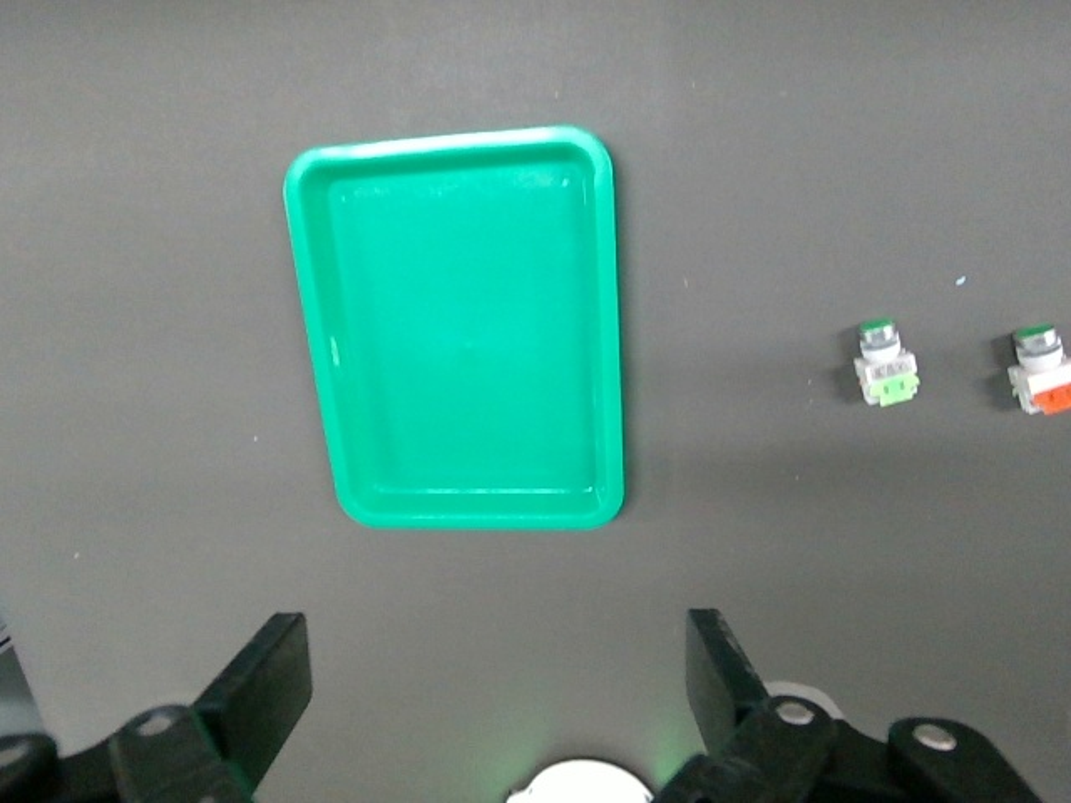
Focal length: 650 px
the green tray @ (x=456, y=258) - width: 26.1 centimetres
